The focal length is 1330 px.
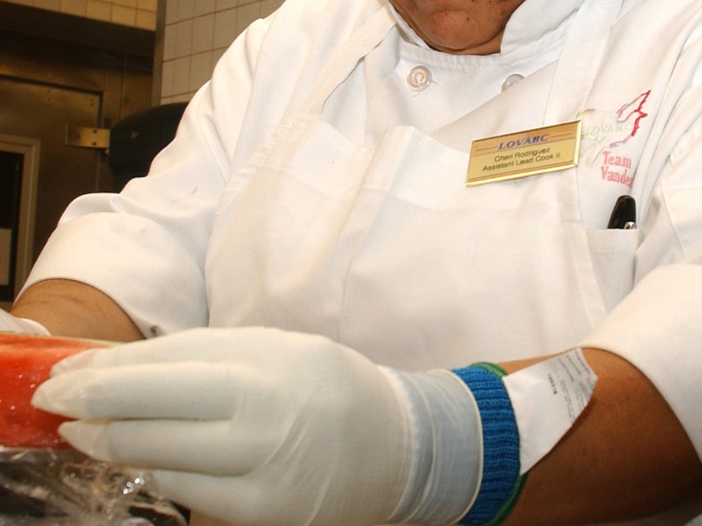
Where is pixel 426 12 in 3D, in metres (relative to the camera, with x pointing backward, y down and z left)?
(-1.48, -0.28, -0.08)

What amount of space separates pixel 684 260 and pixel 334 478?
0.41 metres

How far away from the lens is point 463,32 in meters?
1.47

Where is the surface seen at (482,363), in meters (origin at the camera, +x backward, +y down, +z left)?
(-1.10, 0.08, -0.11)

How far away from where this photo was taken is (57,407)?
79 centimetres

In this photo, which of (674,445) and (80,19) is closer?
(674,445)

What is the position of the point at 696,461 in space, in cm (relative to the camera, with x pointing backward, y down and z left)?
(-103, 15, -26)

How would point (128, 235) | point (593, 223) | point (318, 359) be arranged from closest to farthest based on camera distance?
1. point (318, 359)
2. point (593, 223)
3. point (128, 235)

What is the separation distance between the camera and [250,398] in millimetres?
793

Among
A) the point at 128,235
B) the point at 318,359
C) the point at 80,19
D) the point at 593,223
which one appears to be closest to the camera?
the point at 318,359

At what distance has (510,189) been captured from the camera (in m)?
1.36

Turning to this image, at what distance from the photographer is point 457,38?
4.89 feet

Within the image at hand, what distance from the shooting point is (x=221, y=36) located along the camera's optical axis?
415 cm

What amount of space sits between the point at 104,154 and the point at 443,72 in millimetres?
4241

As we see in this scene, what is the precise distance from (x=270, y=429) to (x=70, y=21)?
489 cm

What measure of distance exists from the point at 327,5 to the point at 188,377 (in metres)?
0.99

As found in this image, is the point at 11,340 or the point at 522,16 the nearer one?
the point at 11,340

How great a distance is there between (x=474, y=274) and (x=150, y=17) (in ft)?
14.9

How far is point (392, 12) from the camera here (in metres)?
1.58

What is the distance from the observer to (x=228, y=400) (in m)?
0.79

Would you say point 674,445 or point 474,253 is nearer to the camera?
point 674,445

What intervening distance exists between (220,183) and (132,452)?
2.85 feet

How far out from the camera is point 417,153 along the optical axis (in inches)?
56.3
